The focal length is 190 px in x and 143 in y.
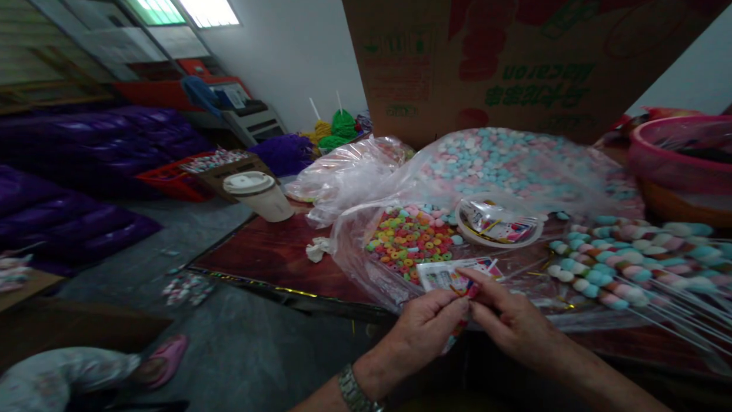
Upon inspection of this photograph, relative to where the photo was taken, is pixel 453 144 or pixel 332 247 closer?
pixel 332 247

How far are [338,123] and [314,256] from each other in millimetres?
1890

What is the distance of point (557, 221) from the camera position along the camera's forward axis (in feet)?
1.212

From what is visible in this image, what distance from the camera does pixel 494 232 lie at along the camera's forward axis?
33.9 cm

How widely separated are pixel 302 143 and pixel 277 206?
1.938 m

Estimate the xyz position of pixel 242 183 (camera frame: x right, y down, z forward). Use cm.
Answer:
(-24.2, -6.1, 44.4)

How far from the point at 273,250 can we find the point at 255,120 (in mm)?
2370

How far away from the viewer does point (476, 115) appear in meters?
0.506

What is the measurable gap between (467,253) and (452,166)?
294 mm

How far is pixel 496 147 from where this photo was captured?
1.485ft

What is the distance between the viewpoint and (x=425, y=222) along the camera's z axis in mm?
409

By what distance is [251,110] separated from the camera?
2131mm

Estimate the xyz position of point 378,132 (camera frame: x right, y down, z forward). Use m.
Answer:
(0.051, -0.354, 0.685)

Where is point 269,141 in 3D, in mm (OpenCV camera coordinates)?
(-983, -906, 2254)

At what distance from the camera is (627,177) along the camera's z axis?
333 millimetres

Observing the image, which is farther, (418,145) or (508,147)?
(418,145)

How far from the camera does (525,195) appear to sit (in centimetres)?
41.2

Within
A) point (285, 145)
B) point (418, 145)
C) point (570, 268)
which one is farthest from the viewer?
point (285, 145)

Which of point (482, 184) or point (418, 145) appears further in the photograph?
point (418, 145)

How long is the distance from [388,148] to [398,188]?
287 mm

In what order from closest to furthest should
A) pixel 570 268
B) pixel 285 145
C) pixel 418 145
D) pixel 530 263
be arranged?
1. pixel 570 268
2. pixel 530 263
3. pixel 418 145
4. pixel 285 145

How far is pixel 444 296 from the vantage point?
213 millimetres

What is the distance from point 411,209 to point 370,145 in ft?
1.139
